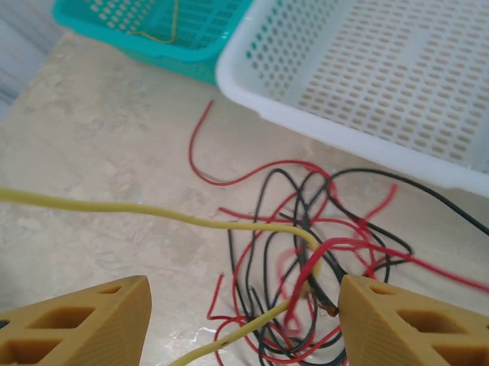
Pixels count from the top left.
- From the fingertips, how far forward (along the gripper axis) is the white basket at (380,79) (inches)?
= 10.7
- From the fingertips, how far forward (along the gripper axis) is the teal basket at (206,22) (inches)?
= 16.4
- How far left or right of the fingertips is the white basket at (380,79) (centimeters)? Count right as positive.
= 14.5
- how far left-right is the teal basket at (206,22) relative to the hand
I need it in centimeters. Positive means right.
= -5.8
